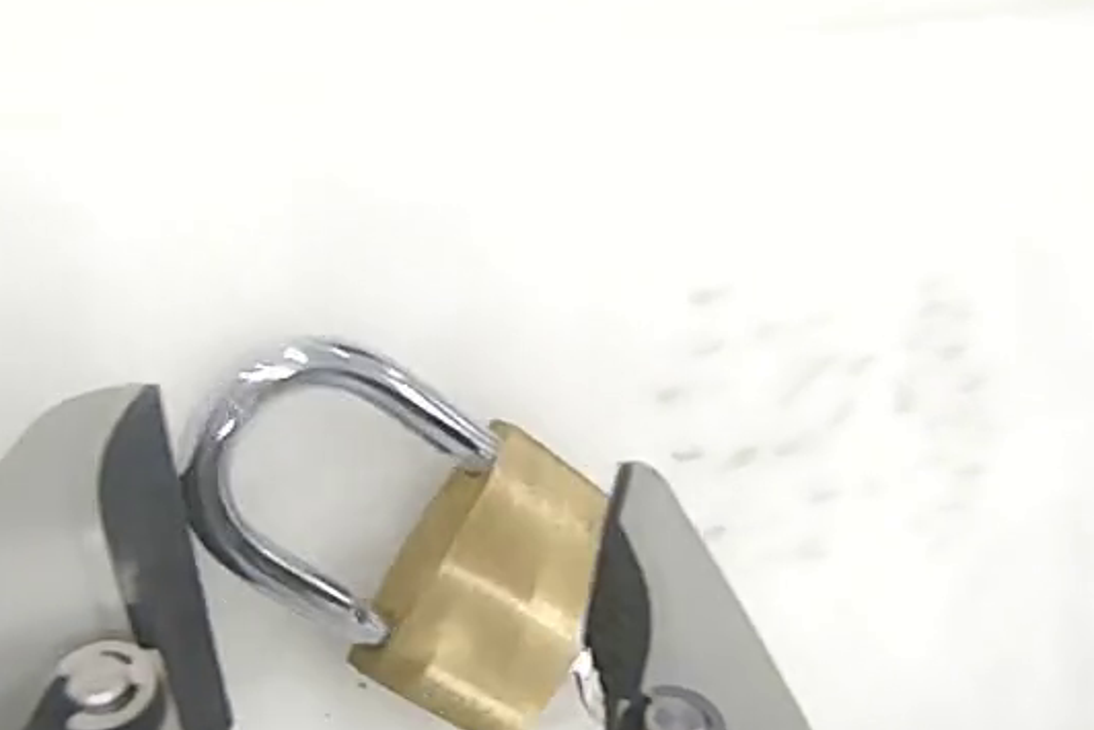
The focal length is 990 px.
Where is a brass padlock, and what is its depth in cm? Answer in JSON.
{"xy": [469, 624], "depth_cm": 14.9}
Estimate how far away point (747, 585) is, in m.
0.20
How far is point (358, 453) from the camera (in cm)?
15.3
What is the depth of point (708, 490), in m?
0.19
